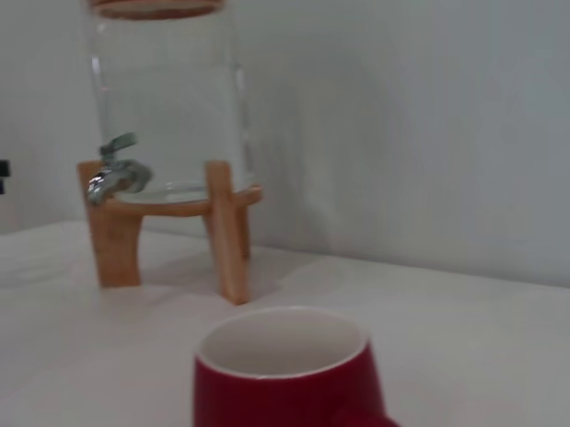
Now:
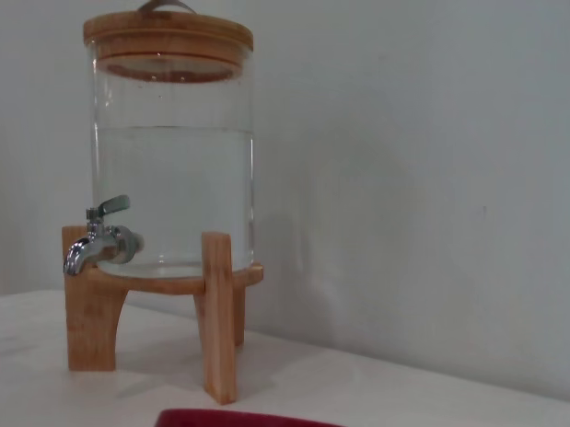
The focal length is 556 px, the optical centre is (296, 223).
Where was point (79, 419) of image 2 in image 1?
[117, 325]
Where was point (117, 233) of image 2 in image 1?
[128, 166]
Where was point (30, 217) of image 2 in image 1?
[39, 155]
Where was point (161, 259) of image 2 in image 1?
[169, 186]
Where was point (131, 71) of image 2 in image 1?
[122, 15]
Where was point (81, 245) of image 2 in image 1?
[100, 178]
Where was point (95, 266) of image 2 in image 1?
[111, 196]
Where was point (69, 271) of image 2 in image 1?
[91, 202]
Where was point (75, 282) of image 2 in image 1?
[96, 212]
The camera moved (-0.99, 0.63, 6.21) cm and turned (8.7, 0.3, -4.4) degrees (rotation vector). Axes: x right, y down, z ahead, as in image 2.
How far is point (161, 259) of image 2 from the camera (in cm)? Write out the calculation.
In image 1: (169, 186)
Lens distortion: small
Without the rotation = (169, 186) rotated by (-8.7, -0.3, 4.4) degrees = (166, 261)
Disparity in x = 166 - 161 = 5 px, too small to triangulate
Estimated depth: about 49.0 cm
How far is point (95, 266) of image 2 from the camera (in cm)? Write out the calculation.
In image 1: (111, 196)
Lens distortion: small
Without the rotation = (111, 196) rotated by (-8.7, -0.3, 4.4) degrees = (107, 266)
Disparity in x = 107 - 95 = 12 px
Pixels from centre = 107 - 296 = -189 px
Depth = (focal length * move right - pixels from centre * move ahead) / disparity = (556 * (-0.99) - (-189) * 6.21) / 12 = (-550.44 - (-1173.69)) / 12 = 623.25 / 12 = 51.9 cm
